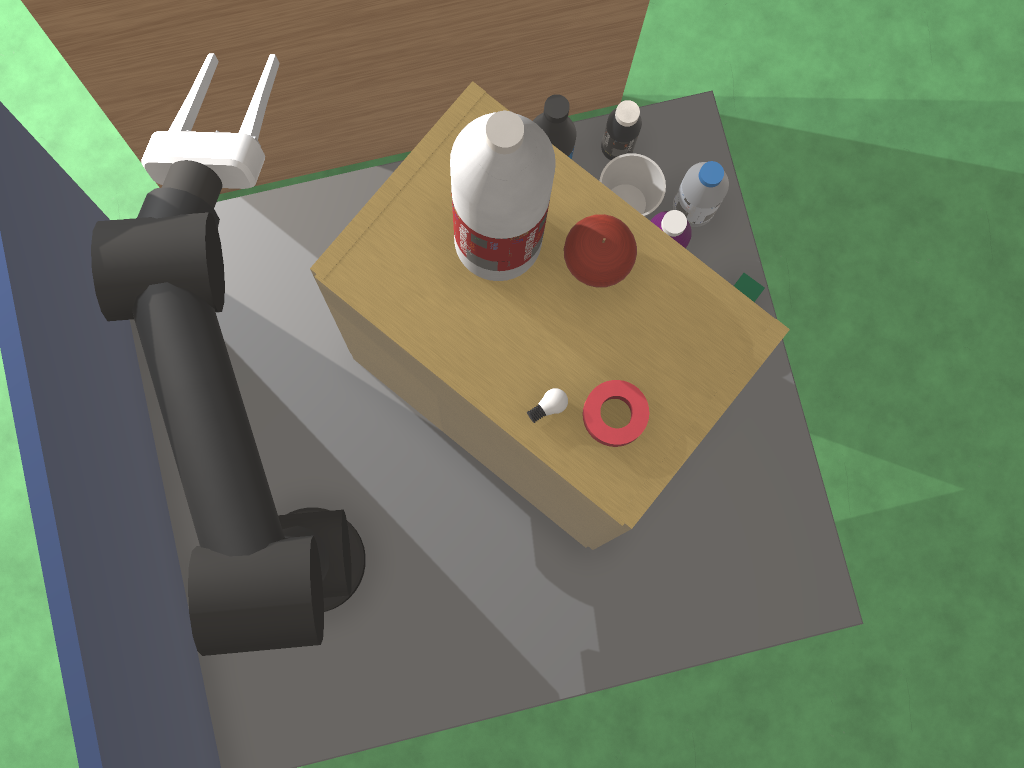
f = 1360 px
the spot at (x=476, y=453) distance to camera: 1.70 m
the bulb at (x=549, y=404)-the bottle at (x=701, y=192) closer to camera: The bulb
viewer distance to the spot at (x=983, y=326): 2.53 m
the spot at (x=493, y=295) distance from viewpoint: 1.35 m
the spot at (x=545, y=241) z distance from camera: 1.36 m
the spot at (x=200, y=490) range from camera: 1.26 m
range the bottle at (x=701, y=192) to the bulb at (x=549, y=404): 0.52 m
the spot at (x=249, y=582) distance to camera: 1.22 m
